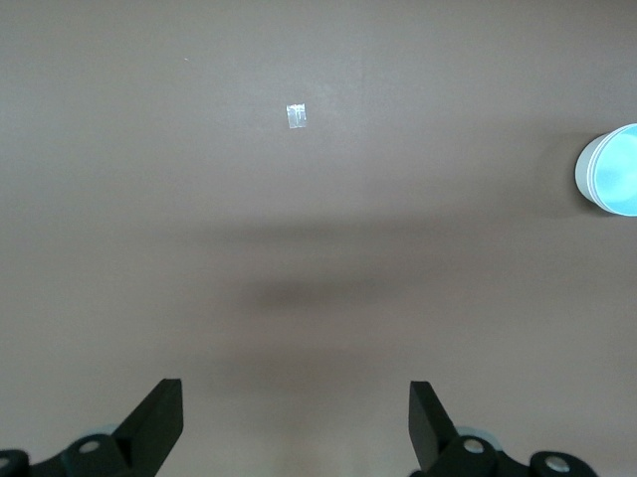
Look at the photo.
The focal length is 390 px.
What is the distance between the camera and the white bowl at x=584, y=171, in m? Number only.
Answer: 0.517
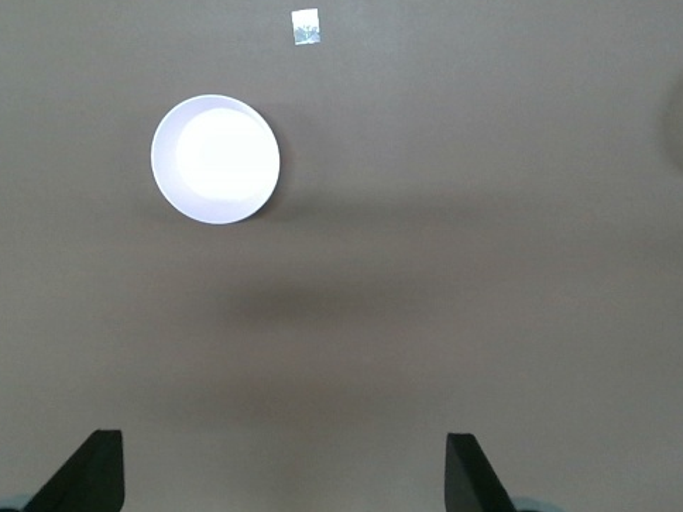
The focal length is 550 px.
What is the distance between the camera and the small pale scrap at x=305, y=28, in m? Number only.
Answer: 0.501
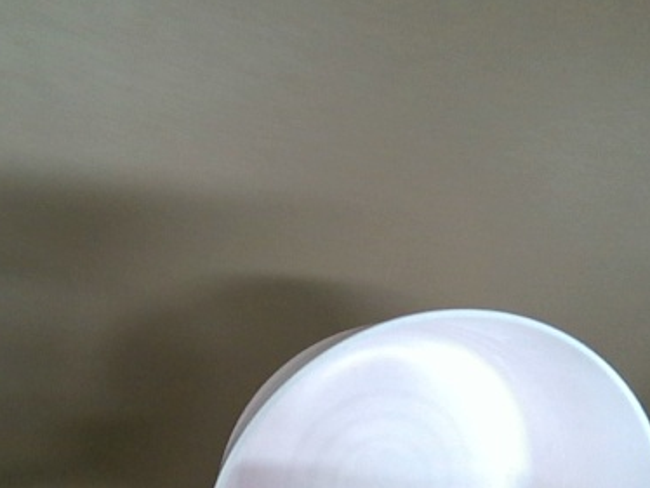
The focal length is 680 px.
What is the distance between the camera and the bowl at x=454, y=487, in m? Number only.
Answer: 0.200
